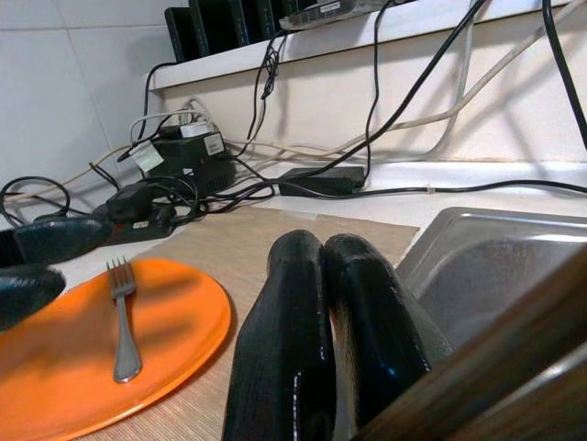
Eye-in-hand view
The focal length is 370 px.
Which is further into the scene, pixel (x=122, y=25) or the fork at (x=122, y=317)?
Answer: Pixel (x=122, y=25).
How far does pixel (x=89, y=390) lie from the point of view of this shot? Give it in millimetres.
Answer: 278 mm.
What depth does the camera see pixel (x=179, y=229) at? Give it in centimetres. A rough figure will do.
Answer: 57 cm.
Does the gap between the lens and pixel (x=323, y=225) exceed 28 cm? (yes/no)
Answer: Yes.
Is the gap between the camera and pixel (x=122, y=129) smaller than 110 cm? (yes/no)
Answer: Yes.
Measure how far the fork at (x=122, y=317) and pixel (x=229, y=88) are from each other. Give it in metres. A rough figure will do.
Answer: 0.47 m.
